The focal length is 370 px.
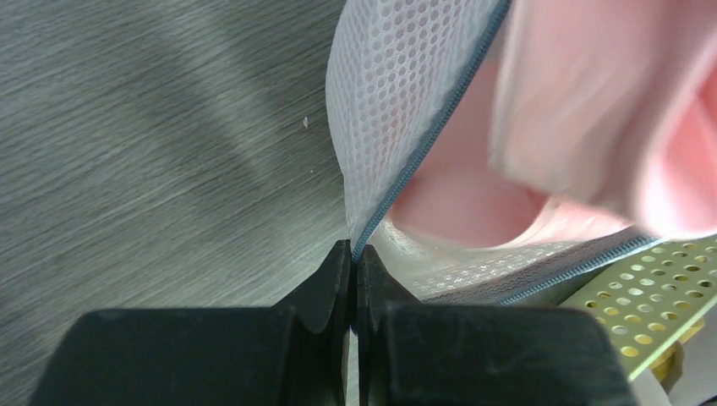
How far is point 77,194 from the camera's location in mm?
173

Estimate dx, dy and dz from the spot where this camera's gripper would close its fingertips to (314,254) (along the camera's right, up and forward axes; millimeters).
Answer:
(-24, -12, 74)

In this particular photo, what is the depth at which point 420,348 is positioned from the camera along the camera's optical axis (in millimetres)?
32

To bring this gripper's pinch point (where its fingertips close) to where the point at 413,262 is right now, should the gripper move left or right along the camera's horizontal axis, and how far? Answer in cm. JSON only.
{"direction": "right", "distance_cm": 2.6}

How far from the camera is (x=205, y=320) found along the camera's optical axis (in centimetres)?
3.3

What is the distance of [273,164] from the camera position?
0.677 ft

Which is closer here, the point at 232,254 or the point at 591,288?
the point at 232,254

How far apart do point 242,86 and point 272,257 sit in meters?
0.096

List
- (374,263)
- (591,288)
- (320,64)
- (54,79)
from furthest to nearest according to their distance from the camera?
(591,288), (320,64), (54,79), (374,263)

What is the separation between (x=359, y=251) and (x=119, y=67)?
14.8 centimetres

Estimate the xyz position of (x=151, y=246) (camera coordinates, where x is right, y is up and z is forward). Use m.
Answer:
(-0.107, -0.021, 0.189)

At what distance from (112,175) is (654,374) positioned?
0.438 metres

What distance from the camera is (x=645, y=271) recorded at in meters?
0.302

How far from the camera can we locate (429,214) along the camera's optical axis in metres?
0.152

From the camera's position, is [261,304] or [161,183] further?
[261,304]

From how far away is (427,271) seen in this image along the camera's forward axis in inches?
6.42

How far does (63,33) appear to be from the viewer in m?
0.163

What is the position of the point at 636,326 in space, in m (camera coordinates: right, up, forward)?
(0.196, -0.086, 0.254)

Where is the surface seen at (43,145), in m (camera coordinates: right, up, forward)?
(-0.144, 0.028, 0.166)

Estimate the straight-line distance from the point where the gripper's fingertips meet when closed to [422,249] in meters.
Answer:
0.032

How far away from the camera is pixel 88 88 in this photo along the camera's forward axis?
0.169m

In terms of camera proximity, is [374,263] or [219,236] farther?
[219,236]

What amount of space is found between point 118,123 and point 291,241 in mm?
106

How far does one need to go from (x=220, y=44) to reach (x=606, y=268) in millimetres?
357

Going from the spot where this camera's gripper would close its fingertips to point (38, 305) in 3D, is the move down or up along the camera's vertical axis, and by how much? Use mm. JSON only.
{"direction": "down", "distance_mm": 30}

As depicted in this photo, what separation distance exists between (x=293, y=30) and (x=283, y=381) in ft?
0.664

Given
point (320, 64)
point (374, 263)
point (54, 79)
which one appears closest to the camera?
point (374, 263)
